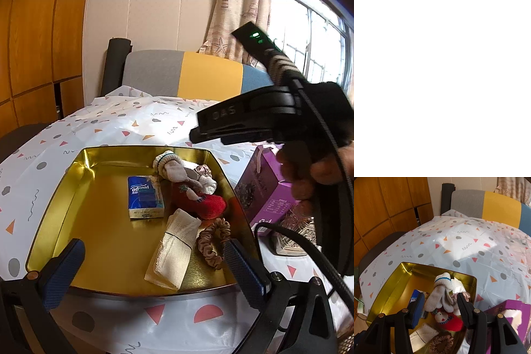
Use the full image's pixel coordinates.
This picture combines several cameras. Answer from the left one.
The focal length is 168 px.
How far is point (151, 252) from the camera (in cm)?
22.4
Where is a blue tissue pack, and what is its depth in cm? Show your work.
Location: (144, 197)
Edge pixels: (127, 197), (162, 196)
Size in pixels = √((162 - 127)² + (197 - 196)²) = 35 px
Real size ≈ 5.3 cm
Distance from the camera = focal length × real size / size in pixels = 168 × 5.3 / 35 = 25.4 cm
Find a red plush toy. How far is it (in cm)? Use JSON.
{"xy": [206, 203], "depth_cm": 24.9}
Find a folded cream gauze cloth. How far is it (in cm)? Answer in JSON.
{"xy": [174, 253], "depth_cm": 19.1}
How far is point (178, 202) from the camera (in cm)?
26.1
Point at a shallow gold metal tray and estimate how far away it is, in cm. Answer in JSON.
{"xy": [57, 206], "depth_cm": 23.1}
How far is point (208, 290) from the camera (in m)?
0.139
